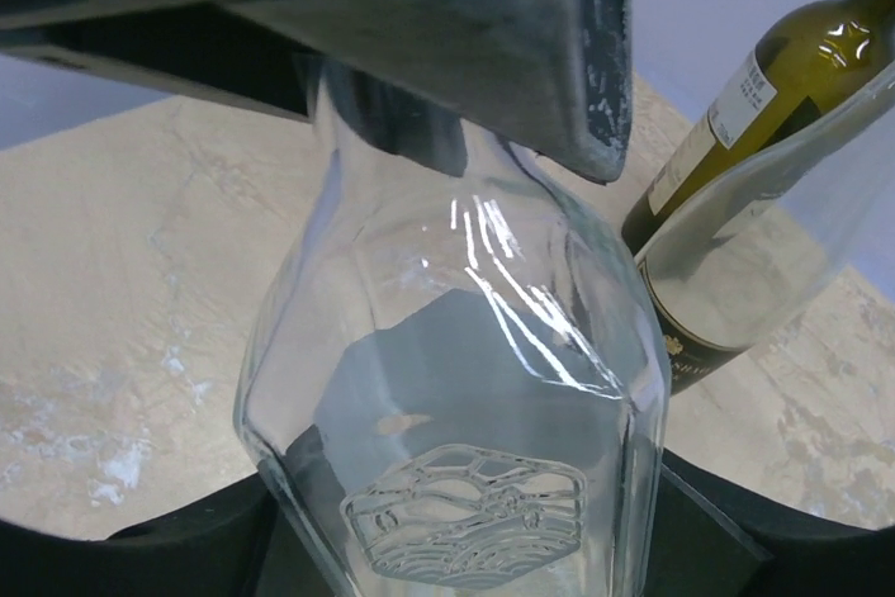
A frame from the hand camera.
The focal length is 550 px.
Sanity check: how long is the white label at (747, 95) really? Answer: about 4 cm
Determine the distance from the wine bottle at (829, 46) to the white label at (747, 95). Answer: about 4 cm
